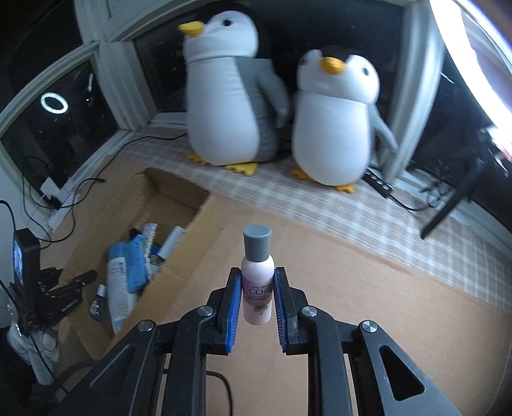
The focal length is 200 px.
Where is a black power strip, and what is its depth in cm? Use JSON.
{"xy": [380, 185], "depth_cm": 28.4}
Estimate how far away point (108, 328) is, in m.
0.195
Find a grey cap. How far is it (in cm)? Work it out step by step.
Pixel: (257, 244)
Endpoints: (257, 224), (257, 262)
Apparent span = 262 - 224 = 38 px
Actual span: about 2.0 cm
Depth = focal length * actual span / apparent span = 200 * 2.0 / 38 = 10.5 cm
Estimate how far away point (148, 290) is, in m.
0.169
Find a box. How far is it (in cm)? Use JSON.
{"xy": [189, 246], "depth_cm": 21.3}
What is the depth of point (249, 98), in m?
0.244
